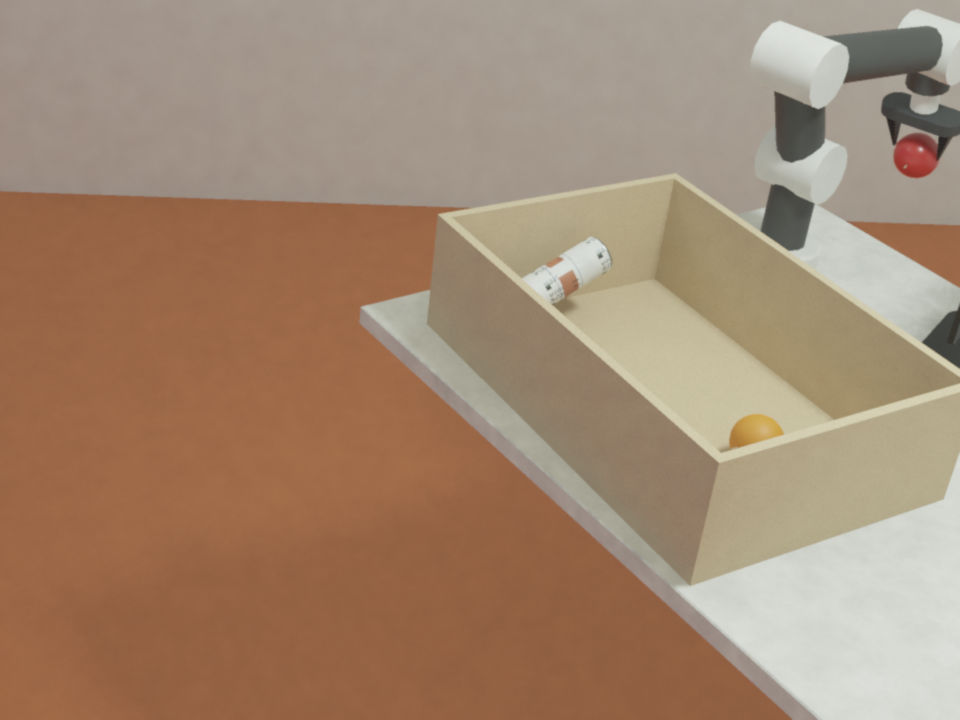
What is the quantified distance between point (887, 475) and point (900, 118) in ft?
3.150

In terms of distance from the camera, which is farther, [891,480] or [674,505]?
[891,480]

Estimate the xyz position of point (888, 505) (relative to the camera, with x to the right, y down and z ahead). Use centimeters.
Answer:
(48.9, 17.4, 180.3)

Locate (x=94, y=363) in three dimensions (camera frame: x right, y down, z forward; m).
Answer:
(-0.917, 0.008, 3.583)

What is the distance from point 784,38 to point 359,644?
1410 mm

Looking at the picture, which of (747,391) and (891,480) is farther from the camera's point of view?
(747,391)

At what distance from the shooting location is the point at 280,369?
364.8cm

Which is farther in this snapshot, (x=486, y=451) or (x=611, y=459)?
(x=486, y=451)

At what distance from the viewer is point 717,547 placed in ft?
5.445

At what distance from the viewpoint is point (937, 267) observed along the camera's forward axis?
4.499 meters

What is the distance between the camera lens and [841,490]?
1732 millimetres

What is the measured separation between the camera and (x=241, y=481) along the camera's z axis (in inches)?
128.29

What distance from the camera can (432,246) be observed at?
168.01 inches

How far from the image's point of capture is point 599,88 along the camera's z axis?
434.9 cm

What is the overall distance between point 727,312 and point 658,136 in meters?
2.405

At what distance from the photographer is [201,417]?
3.444 metres

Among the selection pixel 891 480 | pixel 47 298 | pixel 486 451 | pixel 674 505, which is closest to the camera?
pixel 674 505

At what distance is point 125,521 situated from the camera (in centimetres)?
310.4

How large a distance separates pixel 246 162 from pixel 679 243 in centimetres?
236.8

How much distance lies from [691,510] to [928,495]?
0.375 meters

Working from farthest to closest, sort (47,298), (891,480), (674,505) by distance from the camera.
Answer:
(47,298), (891,480), (674,505)

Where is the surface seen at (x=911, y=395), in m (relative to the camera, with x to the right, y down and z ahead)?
(0.532, 0.044, 1.859)

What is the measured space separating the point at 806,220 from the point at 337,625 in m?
1.222
